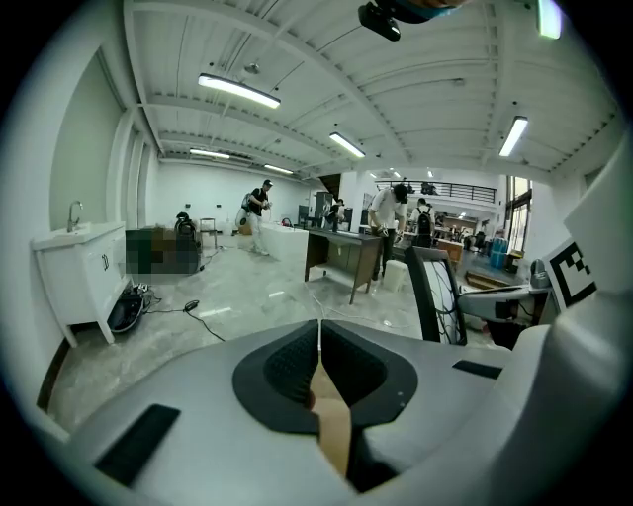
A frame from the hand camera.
Does the camera see the point at (406, 165) at a greater distance than the point at (282, 118)?
=> Yes.
For this photo, is the point at (206, 167) or the point at (310, 247) closer to the camera? Tell me briefly.
=> The point at (310, 247) is closer to the camera.
From this vantage point, how far off is the point at (245, 333)? Tell me briefly.
=> Approximately 3.5 feet.
Work out how far the point at (282, 118) is from the point at (285, 191). Tell me briefly.
=> roughly 11.7 feet
How far from the camera would you say the point at (285, 191) is? Tell me briefly.
=> Around 19.9 feet.
